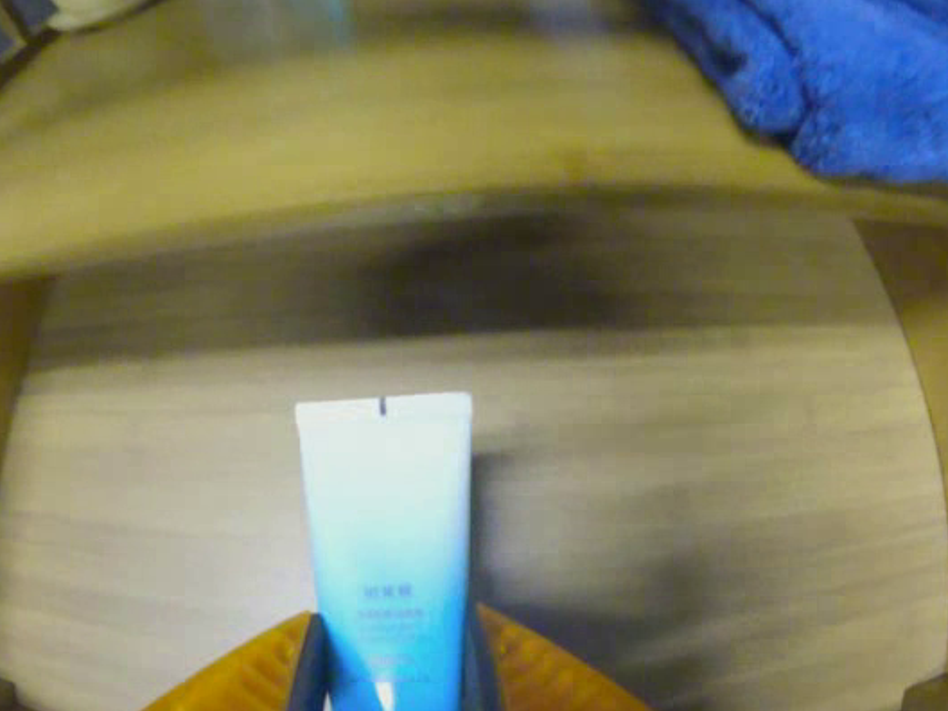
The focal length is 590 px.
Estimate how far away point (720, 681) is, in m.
0.196
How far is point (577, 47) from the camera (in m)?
0.184
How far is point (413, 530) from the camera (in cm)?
12.7
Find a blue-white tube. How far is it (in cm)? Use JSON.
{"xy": [386, 559], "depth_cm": 12.7}
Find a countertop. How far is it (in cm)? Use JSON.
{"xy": [315, 121], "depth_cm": 17.8}
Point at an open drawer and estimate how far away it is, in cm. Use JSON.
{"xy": [674, 523], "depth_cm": 23.0}
